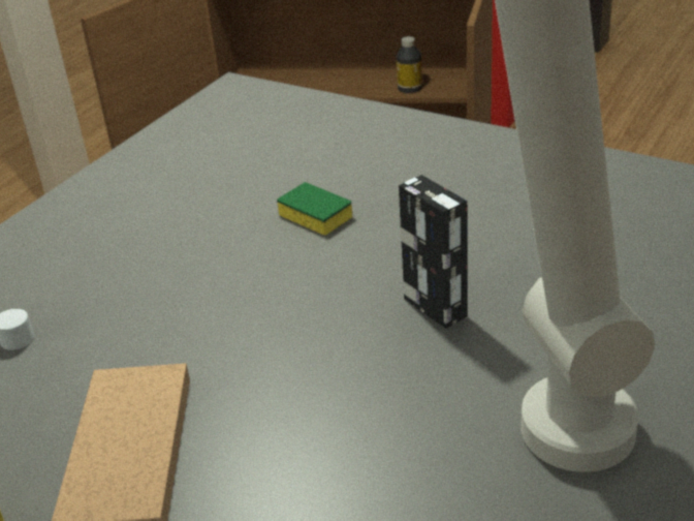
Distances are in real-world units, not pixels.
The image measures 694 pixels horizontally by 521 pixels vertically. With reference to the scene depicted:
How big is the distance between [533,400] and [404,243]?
0.270 meters

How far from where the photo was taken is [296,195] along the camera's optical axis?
4.754 feet

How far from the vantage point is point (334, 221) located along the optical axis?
1.411 metres

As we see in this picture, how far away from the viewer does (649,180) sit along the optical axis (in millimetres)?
1469

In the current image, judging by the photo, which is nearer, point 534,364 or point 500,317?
point 534,364

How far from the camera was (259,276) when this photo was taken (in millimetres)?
1340

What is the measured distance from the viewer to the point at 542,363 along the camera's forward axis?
1.154 meters

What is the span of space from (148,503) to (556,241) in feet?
1.565

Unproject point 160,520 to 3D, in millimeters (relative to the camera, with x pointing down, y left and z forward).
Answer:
(254, 182, 975)

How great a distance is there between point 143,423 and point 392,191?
0.577 m

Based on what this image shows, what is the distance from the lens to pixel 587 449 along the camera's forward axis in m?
0.993

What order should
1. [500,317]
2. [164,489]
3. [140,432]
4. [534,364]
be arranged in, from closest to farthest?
[164,489] → [140,432] → [534,364] → [500,317]

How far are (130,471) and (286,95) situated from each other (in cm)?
93.3

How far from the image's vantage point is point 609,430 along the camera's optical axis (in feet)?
3.314

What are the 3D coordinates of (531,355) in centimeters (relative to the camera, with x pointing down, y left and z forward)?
(11.3, -22.0, 116.7)

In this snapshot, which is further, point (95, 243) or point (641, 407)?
point (95, 243)

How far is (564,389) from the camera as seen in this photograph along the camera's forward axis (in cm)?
98.8
